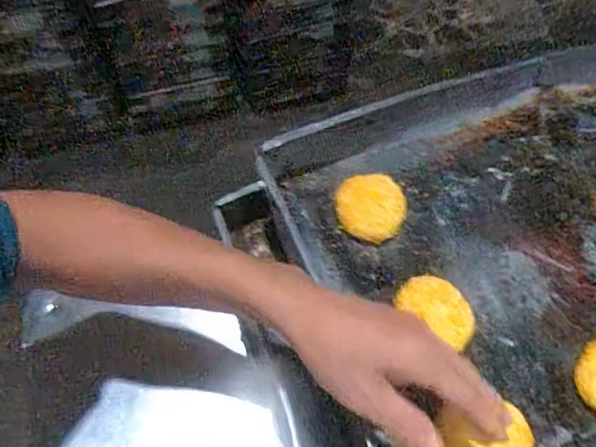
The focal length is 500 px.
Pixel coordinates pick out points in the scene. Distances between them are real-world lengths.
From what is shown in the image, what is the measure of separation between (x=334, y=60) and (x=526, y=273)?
260 millimetres

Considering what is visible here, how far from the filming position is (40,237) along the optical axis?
32.9 cm

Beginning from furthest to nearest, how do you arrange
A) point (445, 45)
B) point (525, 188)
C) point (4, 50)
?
point (525, 188)
point (445, 45)
point (4, 50)

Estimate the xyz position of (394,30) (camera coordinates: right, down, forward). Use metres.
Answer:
(0.077, -0.154, 0.400)

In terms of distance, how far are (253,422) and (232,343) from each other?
0.089 m

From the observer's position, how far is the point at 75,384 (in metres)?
0.529

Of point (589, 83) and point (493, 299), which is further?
point (589, 83)

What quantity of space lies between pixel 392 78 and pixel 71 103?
268 millimetres

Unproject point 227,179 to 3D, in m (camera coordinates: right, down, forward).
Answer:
(-0.069, -0.042, 0.484)

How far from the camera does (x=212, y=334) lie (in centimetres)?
57.5

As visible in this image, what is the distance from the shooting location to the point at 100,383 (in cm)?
53.9

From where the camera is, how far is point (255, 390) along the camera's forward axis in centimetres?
55.2

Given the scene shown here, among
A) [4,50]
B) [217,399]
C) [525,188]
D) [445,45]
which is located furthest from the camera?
[217,399]

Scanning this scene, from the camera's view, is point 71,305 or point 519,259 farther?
point 71,305

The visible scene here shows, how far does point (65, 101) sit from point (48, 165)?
0.081 m

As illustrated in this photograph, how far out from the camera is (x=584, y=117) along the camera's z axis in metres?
0.540

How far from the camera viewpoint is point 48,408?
1.681 feet

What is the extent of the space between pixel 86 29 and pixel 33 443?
41.8 centimetres

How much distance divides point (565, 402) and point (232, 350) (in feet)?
1.092

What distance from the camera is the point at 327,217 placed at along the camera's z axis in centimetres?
48.4

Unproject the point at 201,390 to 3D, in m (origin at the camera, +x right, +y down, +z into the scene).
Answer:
(-0.108, 0.186, 0.554)

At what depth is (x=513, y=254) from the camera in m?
0.472

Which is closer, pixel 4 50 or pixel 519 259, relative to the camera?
pixel 4 50
